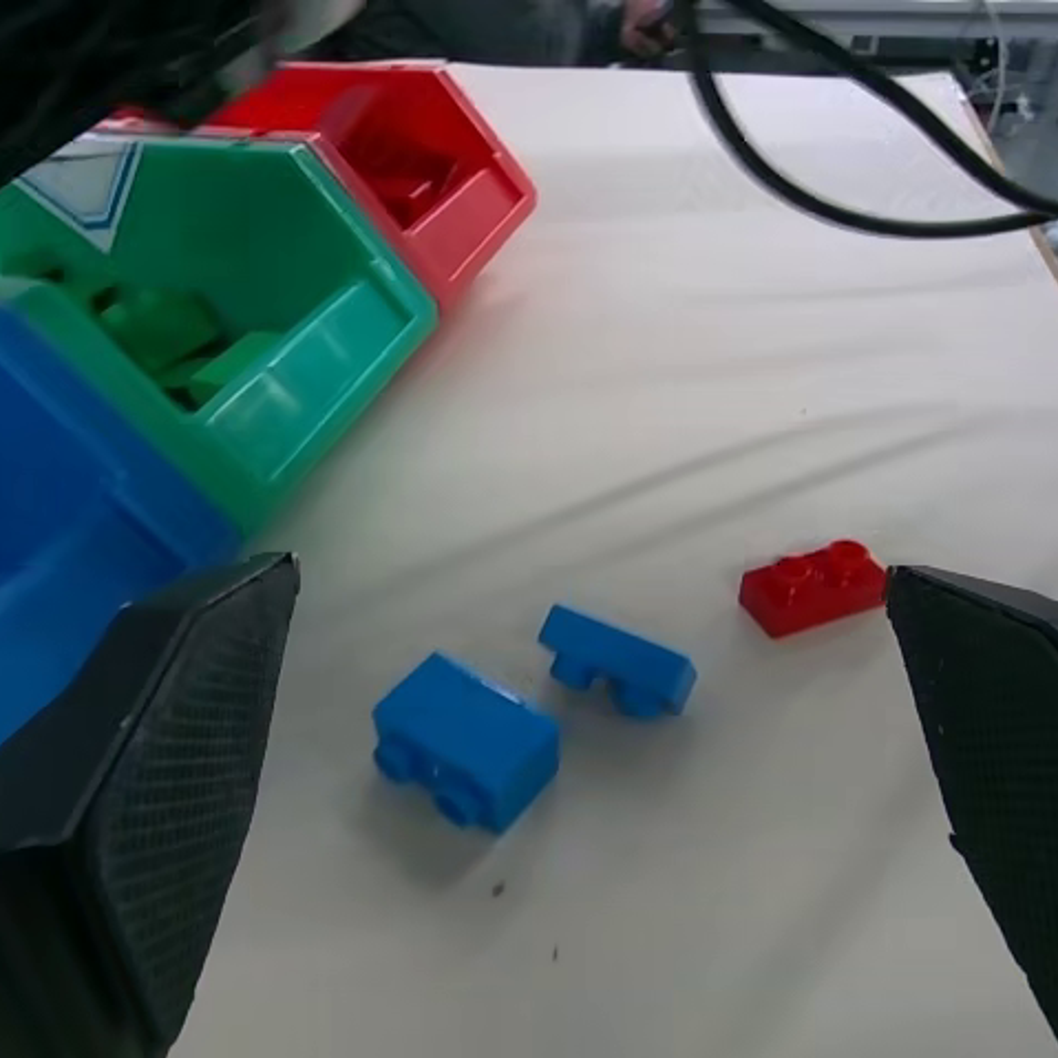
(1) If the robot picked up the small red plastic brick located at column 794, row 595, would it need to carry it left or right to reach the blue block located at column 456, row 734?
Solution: left
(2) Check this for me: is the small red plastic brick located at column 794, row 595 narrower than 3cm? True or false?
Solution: true
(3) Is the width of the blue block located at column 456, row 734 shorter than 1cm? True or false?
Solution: false
